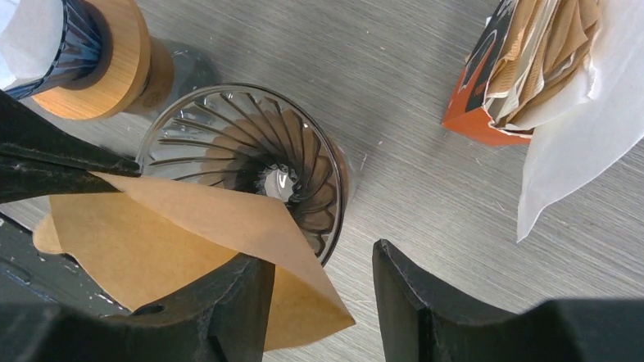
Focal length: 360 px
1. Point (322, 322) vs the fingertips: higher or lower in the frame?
lower
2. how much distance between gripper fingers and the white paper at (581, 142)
129 millimetres
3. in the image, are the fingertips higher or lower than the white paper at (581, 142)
lower
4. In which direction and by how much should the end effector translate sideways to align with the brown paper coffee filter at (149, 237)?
left by 76 millimetres
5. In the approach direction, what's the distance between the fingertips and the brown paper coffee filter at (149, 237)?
6 millimetres
